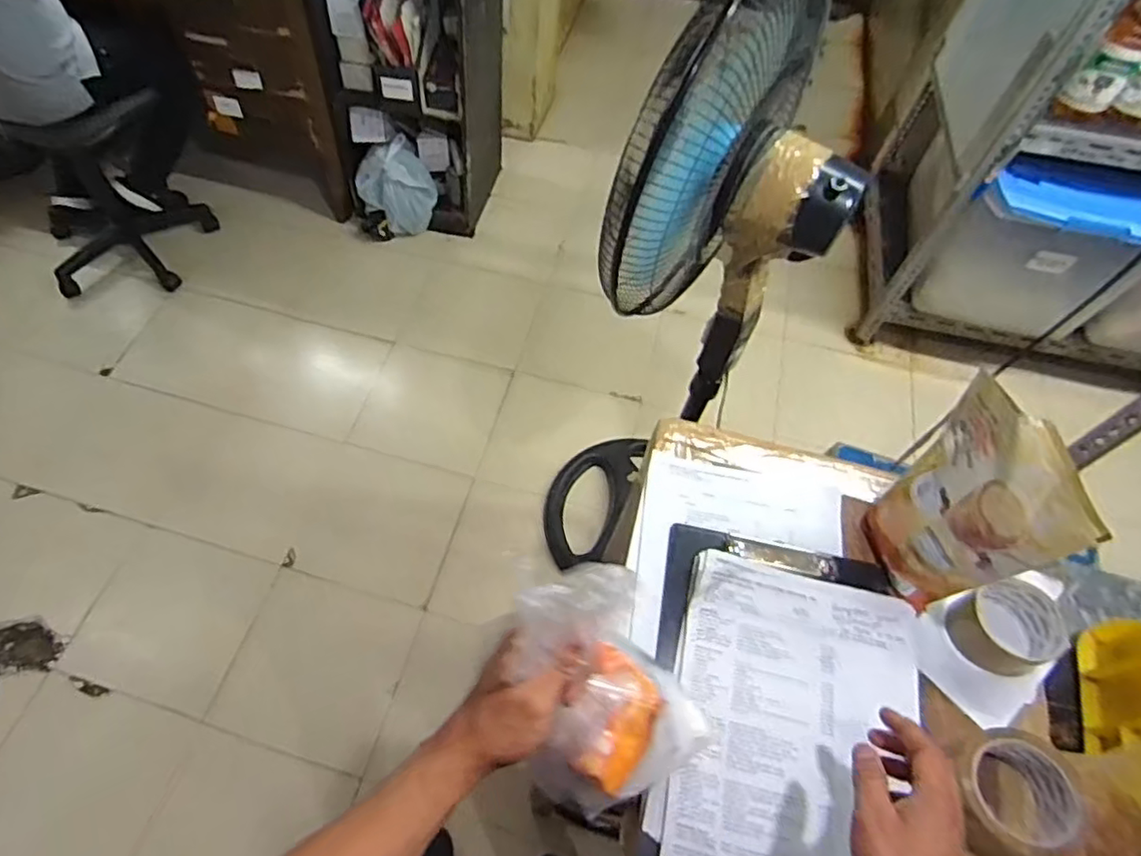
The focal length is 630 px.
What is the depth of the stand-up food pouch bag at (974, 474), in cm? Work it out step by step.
Endpoints: (871, 545), (1066, 445)
Actual span ≈ 20.4 cm
Apparent span = √((1066 - 871)² + (545 - 445)²) = 219 px
Distance from the camera = focal length · actual span / apparent span = 630 · 20.4 / 219 = 58.7 cm
